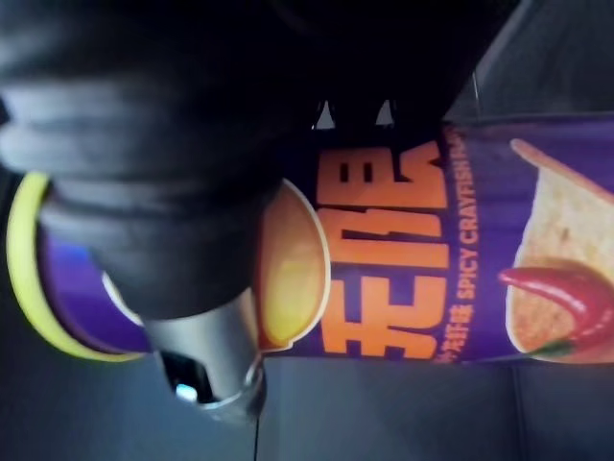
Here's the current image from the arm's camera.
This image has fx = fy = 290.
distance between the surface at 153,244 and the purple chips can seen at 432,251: 62mm
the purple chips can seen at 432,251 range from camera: 72mm
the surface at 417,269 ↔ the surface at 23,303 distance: 105mm
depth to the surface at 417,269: 72mm
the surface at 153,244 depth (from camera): 53mm
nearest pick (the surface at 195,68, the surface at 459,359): The surface at 195,68
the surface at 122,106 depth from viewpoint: 41mm
